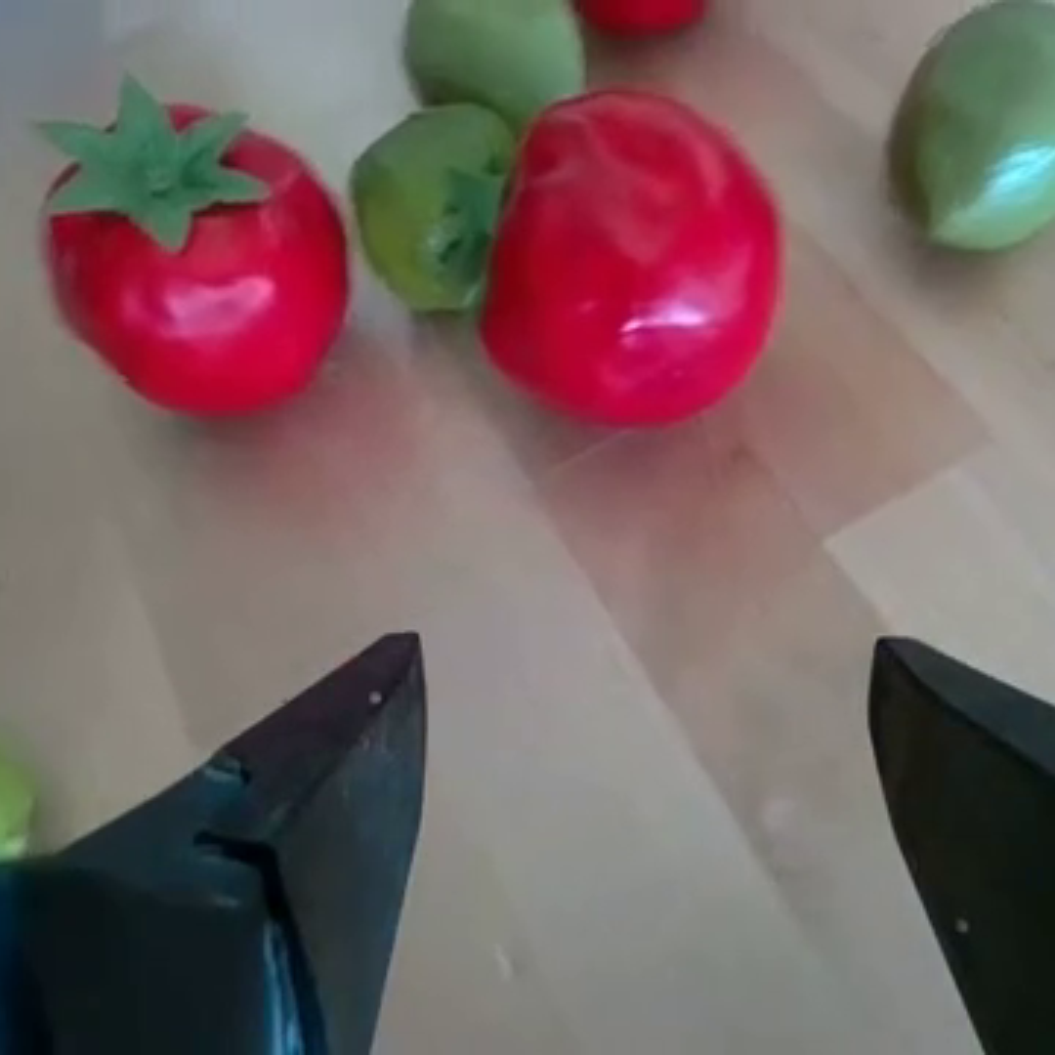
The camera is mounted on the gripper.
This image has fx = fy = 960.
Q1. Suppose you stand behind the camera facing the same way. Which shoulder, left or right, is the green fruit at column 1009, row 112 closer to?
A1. right

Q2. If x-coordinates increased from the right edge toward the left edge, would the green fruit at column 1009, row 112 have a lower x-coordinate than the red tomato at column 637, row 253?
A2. yes

